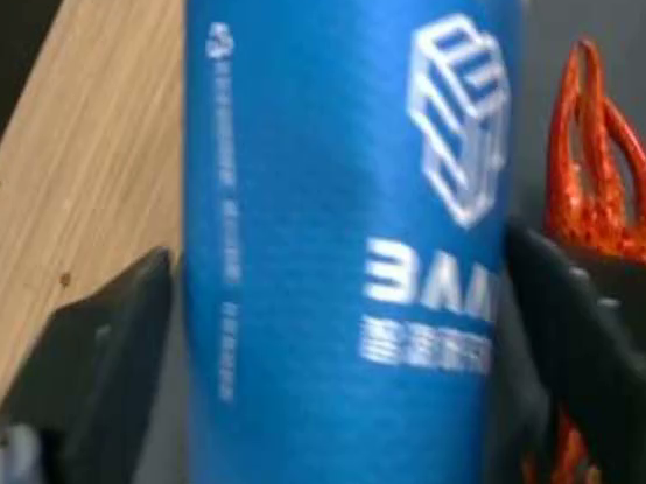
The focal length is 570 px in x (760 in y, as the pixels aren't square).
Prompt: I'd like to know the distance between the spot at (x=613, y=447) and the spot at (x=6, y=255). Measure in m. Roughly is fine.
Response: Roughly 0.26 m

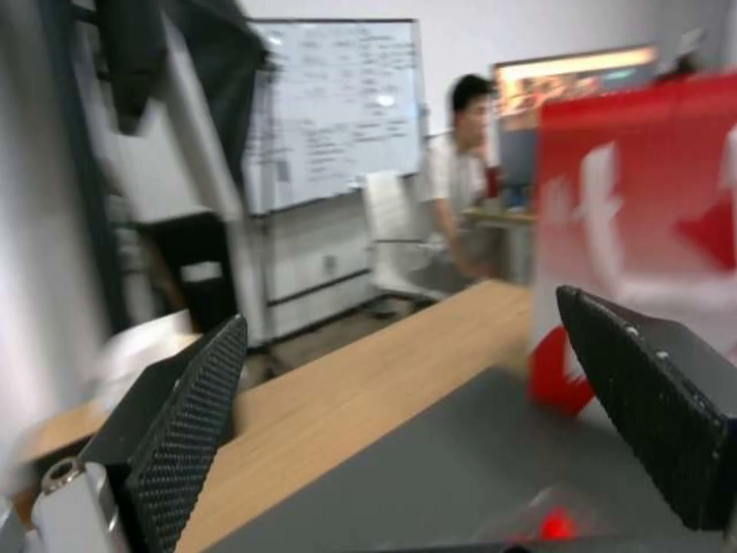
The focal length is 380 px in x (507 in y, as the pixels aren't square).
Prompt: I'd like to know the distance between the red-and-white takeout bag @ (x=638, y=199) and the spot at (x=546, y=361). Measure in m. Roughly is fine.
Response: Roughly 0.18 m

